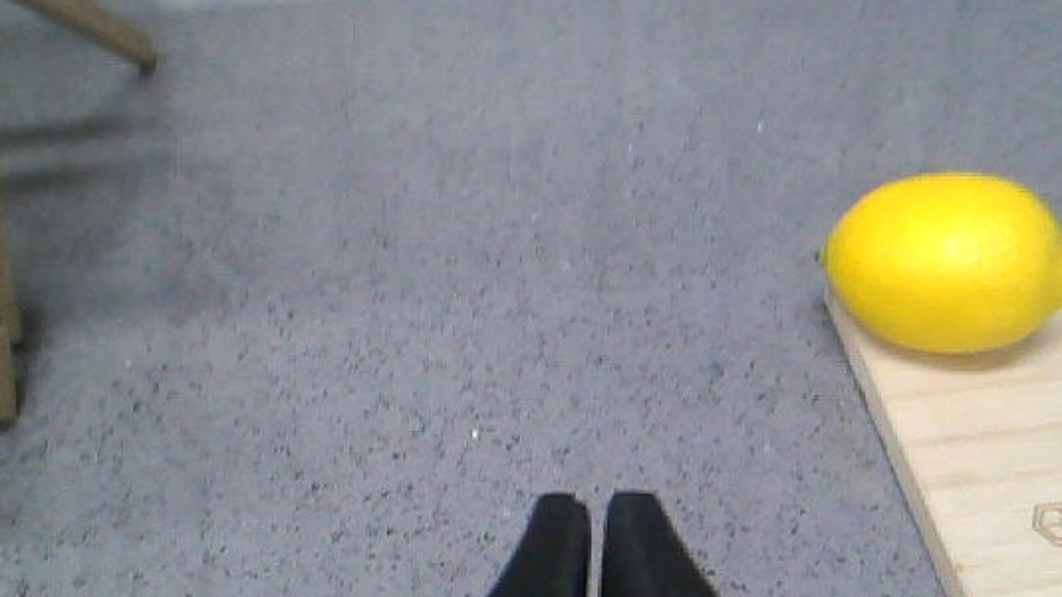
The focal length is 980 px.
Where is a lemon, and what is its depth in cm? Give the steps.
Pixel: (943, 260)
Edges: (950, 173), (950, 352)
Apparent size = 352 - 173 = 179 px
Physical size ≈ 6.5 cm
Depth = focal length * physical size / apparent size = 980 * 6.5 / 179 = 35.6 cm
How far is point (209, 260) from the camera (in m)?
0.475
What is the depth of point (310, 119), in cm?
56.1
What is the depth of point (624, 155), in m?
0.521
